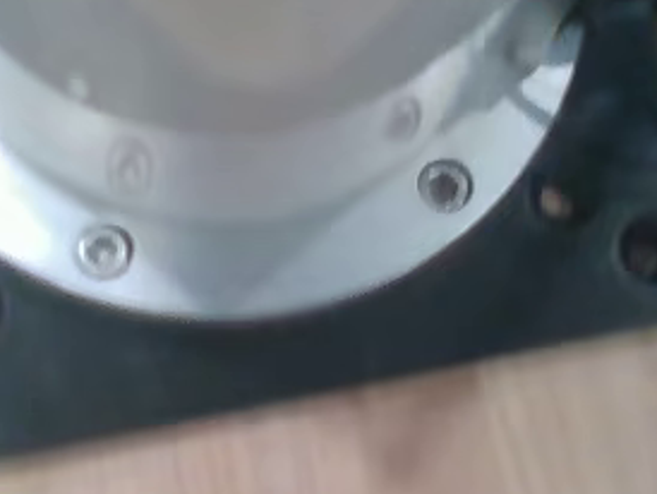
Q1. Guess how far pixel 106,37 is from the lens.
A: 13 cm
B: 8 cm
A1. A

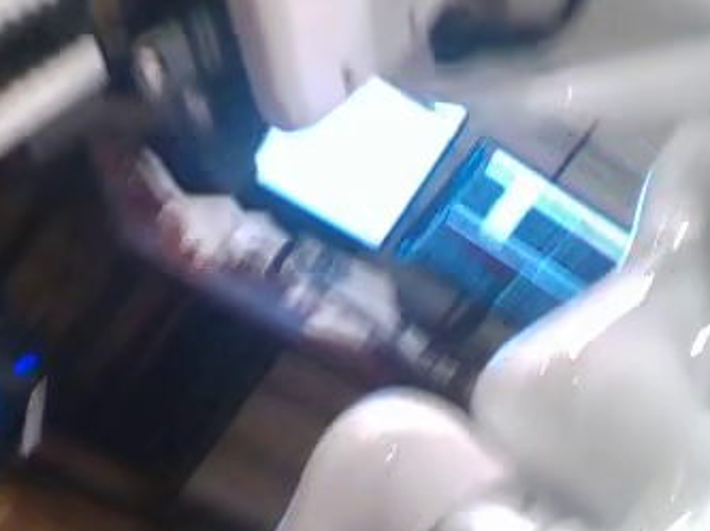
Q2. Guess how far pixel 79,310 is from the lens.
A: 288 cm
B: 427 cm
C: 195 cm
A2. A

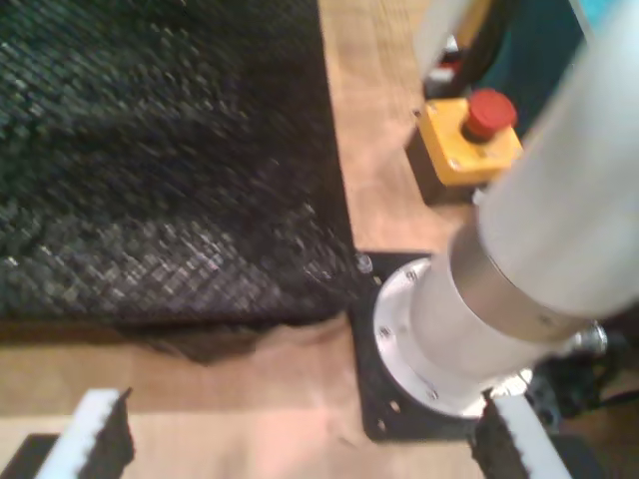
Q3. Guess how far pixel 154,144 is from the lens.
A: 20 cm
B: 37 cm
A3. B

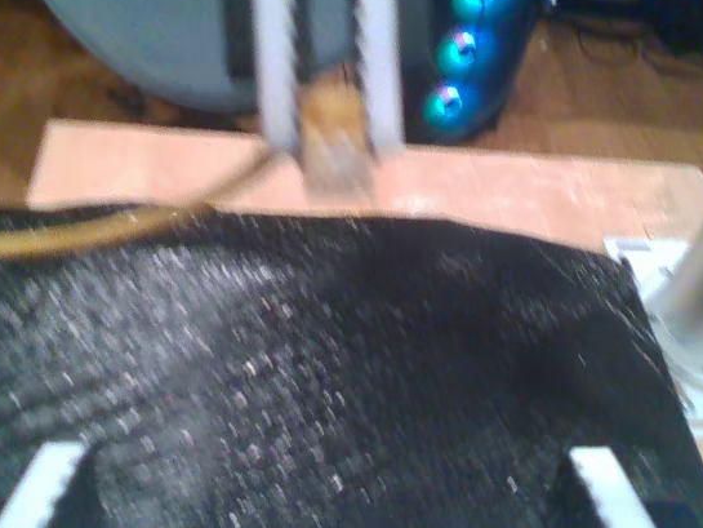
Q4. Guess how far pixel 47,325 is from the lens.
A: 45 cm
B: 87 cm
A4. A

